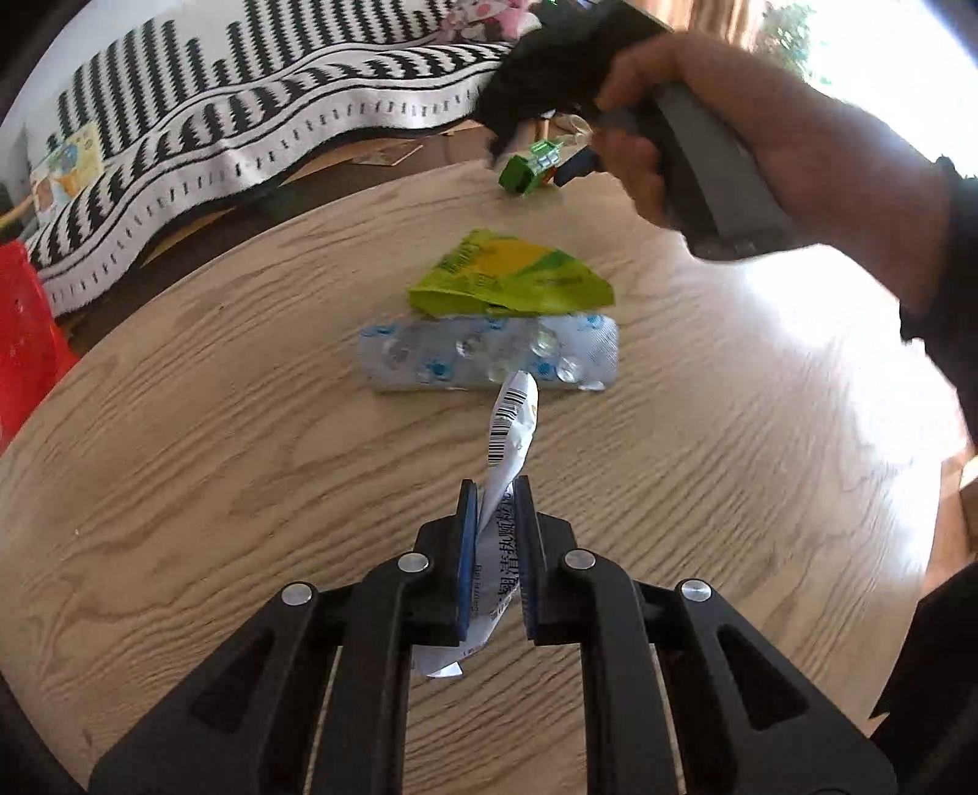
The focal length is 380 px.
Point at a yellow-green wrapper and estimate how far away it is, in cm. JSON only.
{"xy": [514, 276], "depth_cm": 14.3}
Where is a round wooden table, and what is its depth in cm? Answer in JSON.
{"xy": [184, 465], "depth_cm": 14.0}
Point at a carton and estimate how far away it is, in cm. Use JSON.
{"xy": [529, 172], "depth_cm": 24.9}
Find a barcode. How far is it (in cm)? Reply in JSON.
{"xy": [497, 444], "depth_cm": 11.8}
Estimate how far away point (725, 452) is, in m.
0.160
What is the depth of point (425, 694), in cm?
10.3
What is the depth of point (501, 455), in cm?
11.6
